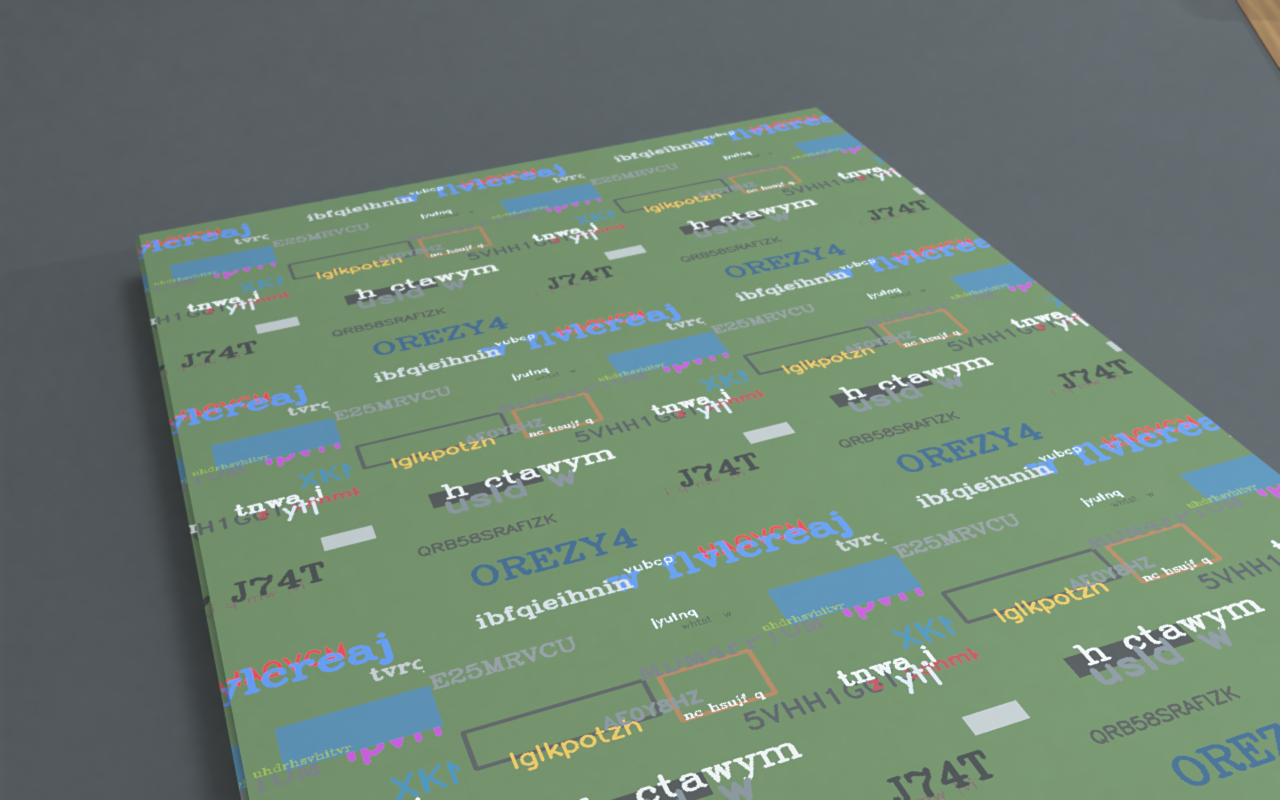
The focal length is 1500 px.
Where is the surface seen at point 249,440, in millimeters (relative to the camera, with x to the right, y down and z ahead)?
(-64, 7, 247)

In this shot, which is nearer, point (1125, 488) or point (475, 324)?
point (1125, 488)

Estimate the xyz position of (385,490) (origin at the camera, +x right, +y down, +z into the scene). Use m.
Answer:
(-0.040, 0.014, 0.234)

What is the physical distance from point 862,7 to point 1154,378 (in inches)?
8.69

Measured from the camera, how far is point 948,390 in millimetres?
251

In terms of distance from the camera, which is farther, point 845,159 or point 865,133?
point 865,133

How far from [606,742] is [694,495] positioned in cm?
5.2

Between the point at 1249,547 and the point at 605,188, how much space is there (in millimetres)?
158

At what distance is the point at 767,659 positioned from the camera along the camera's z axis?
198 mm

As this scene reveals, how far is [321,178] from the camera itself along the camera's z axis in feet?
1.167

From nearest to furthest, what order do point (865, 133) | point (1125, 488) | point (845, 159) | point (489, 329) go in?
point (1125, 488) < point (489, 329) < point (845, 159) < point (865, 133)

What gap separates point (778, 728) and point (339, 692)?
57 mm

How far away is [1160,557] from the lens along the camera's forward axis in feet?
0.697

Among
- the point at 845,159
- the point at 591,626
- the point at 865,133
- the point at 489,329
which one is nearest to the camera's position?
the point at 591,626

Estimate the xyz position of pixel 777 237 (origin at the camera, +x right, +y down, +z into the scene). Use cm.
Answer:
(2.7, -3.2, 29.9)

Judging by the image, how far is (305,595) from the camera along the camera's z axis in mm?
213

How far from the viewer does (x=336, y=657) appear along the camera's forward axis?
0.202m

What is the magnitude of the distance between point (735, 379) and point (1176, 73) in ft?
0.646

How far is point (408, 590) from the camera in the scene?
0.213 m

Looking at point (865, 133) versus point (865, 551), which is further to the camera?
point (865, 133)

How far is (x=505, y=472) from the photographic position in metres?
0.236

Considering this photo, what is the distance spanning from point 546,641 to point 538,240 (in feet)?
0.391

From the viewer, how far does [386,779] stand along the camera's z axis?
184 mm
